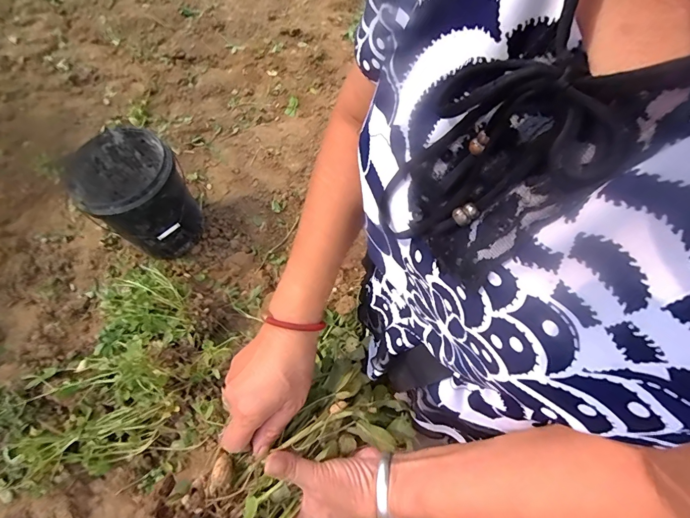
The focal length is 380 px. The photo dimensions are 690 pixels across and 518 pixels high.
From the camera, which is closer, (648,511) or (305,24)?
(648,511)

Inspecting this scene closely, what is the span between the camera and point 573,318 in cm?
14.6

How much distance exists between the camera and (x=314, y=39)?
85.22 inches

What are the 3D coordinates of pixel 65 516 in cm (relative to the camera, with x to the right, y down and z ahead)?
(-79.2, 72.9, 107.8)

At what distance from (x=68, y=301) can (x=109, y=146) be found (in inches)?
23.66

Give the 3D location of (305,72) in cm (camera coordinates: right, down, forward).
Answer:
(-20.6, -97.7, 200.1)

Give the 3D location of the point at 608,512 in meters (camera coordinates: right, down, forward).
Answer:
(0.155, 0.149, 0.224)

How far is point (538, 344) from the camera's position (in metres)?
0.160

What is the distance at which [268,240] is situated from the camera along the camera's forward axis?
4.908ft

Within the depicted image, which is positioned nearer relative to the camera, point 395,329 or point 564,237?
point 564,237

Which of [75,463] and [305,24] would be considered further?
[305,24]

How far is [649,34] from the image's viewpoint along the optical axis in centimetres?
12.4

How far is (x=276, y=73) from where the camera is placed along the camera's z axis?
2.031 m

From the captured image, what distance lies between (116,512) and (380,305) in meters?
1.229

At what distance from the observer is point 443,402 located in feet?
1.005

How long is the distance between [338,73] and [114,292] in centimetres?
149.9

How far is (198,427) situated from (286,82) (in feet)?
5.406

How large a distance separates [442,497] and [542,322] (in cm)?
20.3

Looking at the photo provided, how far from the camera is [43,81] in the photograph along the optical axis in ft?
6.278

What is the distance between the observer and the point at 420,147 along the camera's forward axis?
7.50 inches

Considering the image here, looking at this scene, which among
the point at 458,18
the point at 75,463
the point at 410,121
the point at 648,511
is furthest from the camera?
the point at 75,463

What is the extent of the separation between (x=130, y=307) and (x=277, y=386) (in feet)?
3.613

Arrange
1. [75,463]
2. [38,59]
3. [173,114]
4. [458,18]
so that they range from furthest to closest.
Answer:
[38,59] > [173,114] > [75,463] > [458,18]
